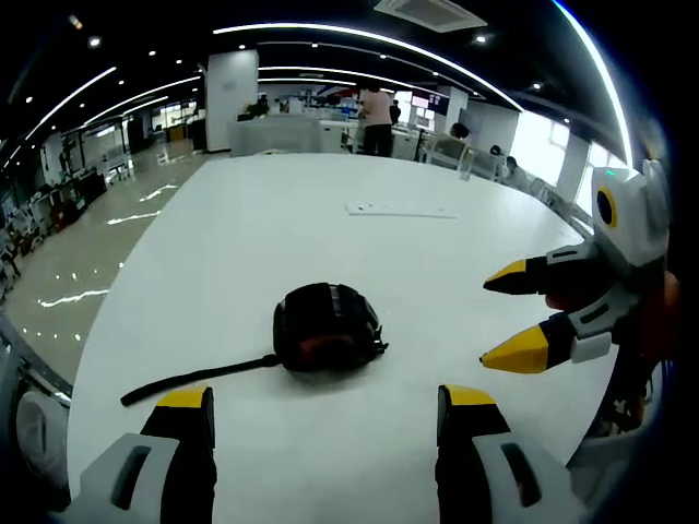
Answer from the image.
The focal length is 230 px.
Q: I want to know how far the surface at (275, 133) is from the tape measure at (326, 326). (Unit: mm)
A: about 1049 mm
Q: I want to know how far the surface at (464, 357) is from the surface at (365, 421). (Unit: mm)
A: about 144 mm
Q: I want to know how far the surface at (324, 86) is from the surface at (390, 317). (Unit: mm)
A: about 6639 mm
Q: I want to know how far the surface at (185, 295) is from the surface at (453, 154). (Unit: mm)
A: about 3321 mm
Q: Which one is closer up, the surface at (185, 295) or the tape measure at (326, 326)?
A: the tape measure at (326, 326)
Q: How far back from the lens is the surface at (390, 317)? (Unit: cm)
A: about 27.6 cm
